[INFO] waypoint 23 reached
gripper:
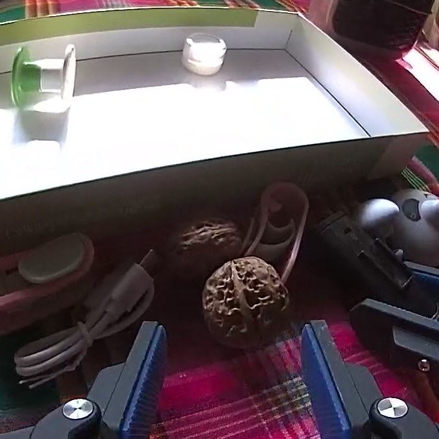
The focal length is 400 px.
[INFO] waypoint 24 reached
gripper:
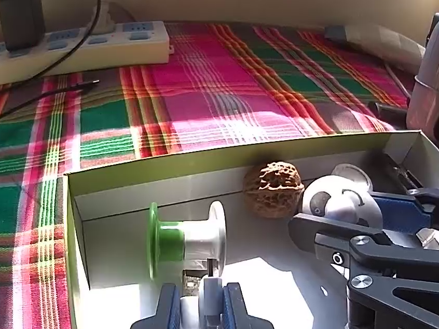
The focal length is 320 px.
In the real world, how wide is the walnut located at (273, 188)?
Around 31 millimeters
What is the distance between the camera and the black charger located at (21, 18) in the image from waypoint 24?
Around 234 millimeters
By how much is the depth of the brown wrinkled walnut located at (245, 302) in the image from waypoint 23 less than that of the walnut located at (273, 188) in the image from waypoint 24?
29 millimeters
